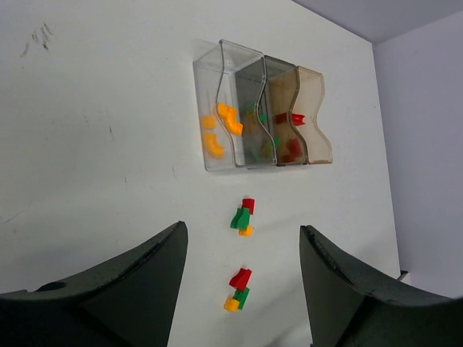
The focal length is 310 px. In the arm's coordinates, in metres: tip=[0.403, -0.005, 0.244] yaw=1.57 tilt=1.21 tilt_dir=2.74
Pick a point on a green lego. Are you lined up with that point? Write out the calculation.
Green lego: at (240, 295)
Going straight down, the gripper lands at: (82, 235)
Error right in the picture ≈ 0.214 m
Error up in the picture ≈ -0.079 m
Picture right, in the arm's axes = (cos(yaw), sin(yaw)) = (cos(1.57), sin(1.57)) = (0.001, 1.000)
Picture up, in the arm's axes = (-sin(yaw), cos(yaw)) = (-1.000, 0.001)
Move = error right × picture right + error up × picture up = 0.214 × (0.001, 1.000) + (-0.079) × (-1.000, 0.001) = (0.079, 0.214) m
Goal = tip + move = (0.403, -0.005) + (0.079, 0.214) = (0.482, 0.209) m
Distance to move = √(0.079² + 0.214²) = 0.228 m
Lined up (within 0.02 m)? 0.228 ≥ 0.02, so no
